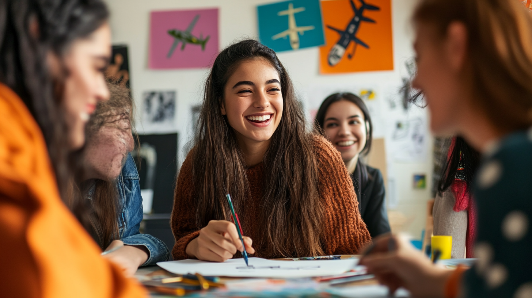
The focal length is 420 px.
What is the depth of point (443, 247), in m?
0.98
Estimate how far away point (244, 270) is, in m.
0.81
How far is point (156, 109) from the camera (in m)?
2.71
